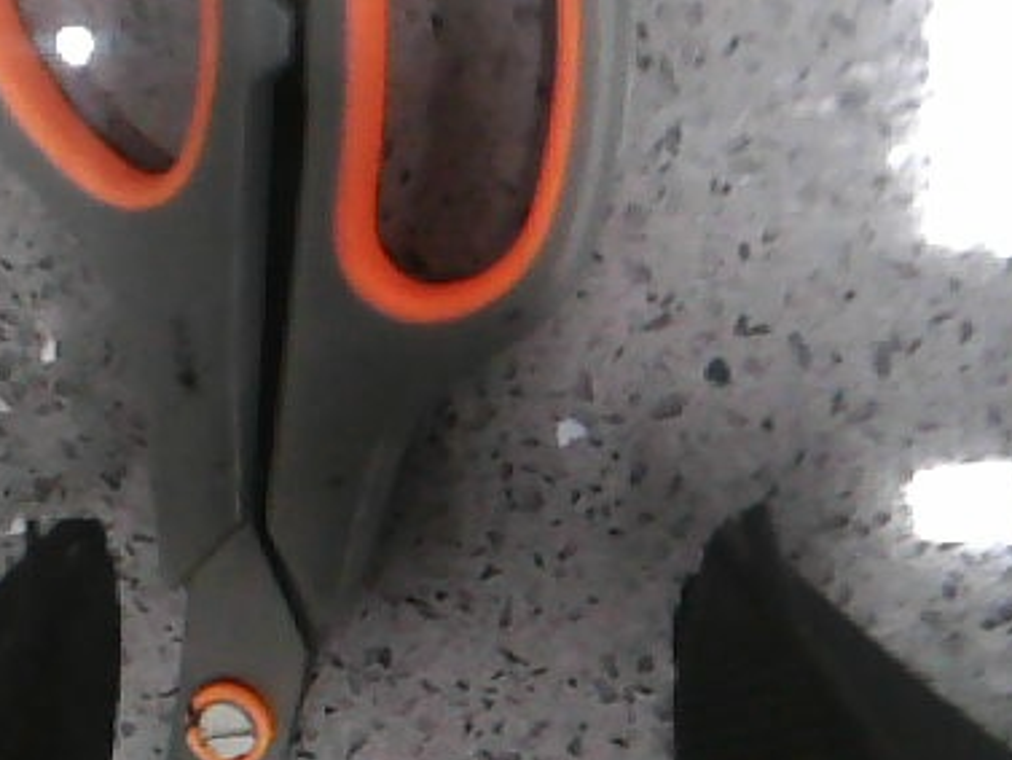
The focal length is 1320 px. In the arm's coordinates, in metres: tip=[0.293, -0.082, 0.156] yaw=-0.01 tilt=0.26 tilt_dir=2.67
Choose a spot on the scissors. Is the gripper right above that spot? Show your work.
Scissors: at (293, 353)
Going straight down, the gripper lands at: (476, 455)
Offset right in the image ≈ -0.020 m
Offset up in the image ≈ 0.014 m
Image right, in the arm's axes = (cos(yaw), sin(yaw)) = (cos(-0.01), sin(-0.01)) = (1.000, -0.010)
Image up, in the arm's axes = (-sin(yaw), cos(yaw)) = (0.010, 1.000)
Move = offset right × image right + offset up × image up = -0.020 × (1.000, -0.010) + 0.014 × (0.010, 1.000) = (-0.020, 0.014) m
New position = tip + move = (0.293, -0.082) + (-0.020, 0.014) = (0.273, -0.068) m
Distance to move = √((-0.020)² + 0.014²) = 0.024 m
Lined up (within 0.02 m)? 0.024 ≥ 0.02, so no
